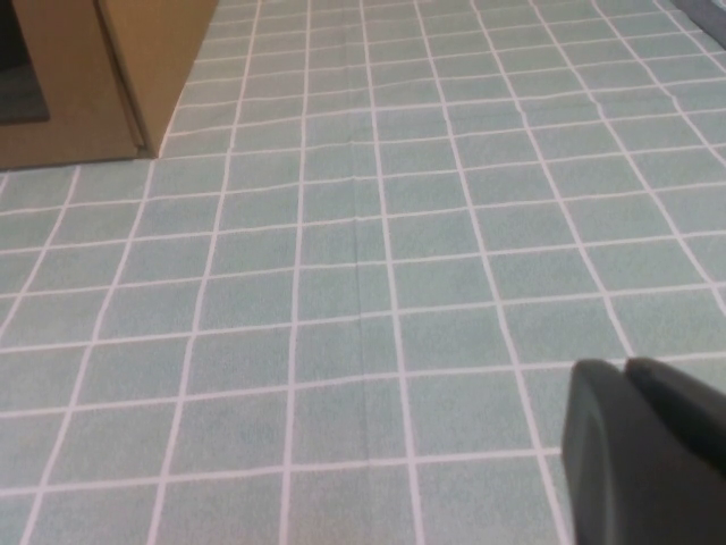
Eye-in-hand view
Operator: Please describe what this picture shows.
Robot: The picture shows a pale green surface with a grid of whitish lines, with part of a brown, box-like object at the upper left and a blurry dark gripper part at the lower right.
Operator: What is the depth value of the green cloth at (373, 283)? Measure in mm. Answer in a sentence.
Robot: Relative to the camera, the green cloth at (373, 283) sits at a depth of 335 mm.
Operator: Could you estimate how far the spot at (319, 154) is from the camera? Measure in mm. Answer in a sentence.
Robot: The picture puts the spot at (319, 154) at a depth of 433 mm.
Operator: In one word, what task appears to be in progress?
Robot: Unclear
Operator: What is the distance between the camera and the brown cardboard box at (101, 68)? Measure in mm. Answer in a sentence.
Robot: The z-distance from the camera to the brown cardboard box at (101, 68) is 402 mm.
